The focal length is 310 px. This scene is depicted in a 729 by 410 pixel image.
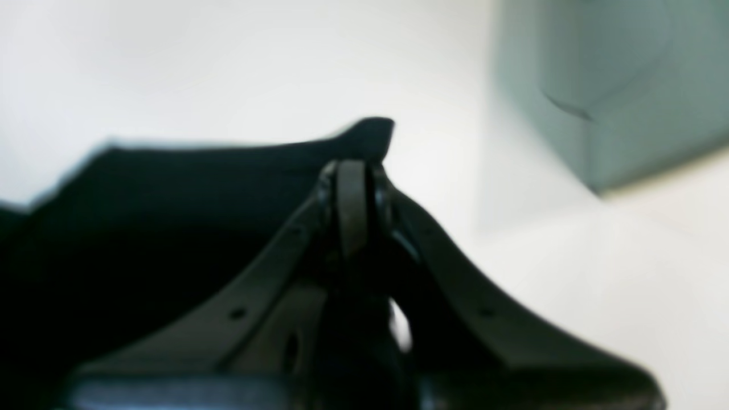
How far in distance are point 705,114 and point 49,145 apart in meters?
0.509

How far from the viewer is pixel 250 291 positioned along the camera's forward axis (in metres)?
0.066

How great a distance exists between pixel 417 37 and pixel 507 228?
0.215m

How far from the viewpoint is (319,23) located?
302 mm

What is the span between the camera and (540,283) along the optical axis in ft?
0.881

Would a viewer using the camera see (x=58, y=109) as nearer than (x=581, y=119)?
Yes

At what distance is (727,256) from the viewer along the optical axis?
32.7cm

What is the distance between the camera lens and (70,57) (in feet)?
0.809

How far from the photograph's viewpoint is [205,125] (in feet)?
0.832

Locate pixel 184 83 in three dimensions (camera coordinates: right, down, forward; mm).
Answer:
(-150, -101, 258)

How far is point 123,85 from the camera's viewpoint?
0.816 ft

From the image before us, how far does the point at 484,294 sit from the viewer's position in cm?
6.3

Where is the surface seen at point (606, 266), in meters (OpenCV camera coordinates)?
(0.225, 0.057, 0.288)

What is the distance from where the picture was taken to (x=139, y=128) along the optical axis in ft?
0.797

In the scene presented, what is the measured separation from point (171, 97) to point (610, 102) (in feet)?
1.404

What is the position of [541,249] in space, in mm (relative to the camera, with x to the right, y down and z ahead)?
(158, 40, 279)

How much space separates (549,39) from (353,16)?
23.9cm

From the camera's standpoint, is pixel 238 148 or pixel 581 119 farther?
pixel 581 119

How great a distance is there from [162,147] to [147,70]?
7.1 centimetres

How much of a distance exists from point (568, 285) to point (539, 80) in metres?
0.222
